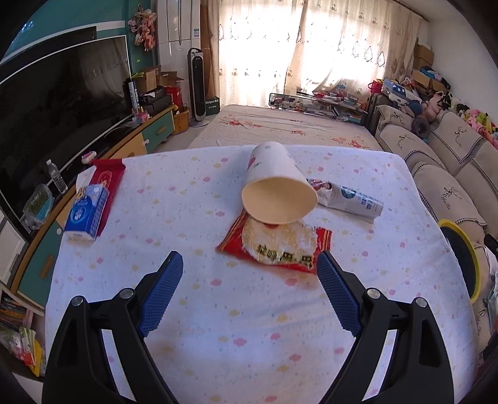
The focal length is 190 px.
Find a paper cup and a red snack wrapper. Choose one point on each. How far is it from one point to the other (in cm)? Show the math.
Paper cup: at (277, 189), depth ≈ 18.5 cm
Red snack wrapper: at (276, 245), depth ≈ 19.0 cm
Difference in the image plane ≈ 5.7 cm
Depth difference = 19.0 - 18.5 = 0.5 cm
Straight-line distance = √(difference in the image plane² + depth difference²) = √(5.7² + 0.5²) = 5.7 cm
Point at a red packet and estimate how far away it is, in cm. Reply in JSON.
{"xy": [107, 179], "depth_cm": 23.6}
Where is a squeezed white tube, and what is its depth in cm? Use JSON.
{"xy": [348, 200], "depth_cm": 21.2}
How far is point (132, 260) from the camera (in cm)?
17.3
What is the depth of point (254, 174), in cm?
17.8
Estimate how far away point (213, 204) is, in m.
0.233
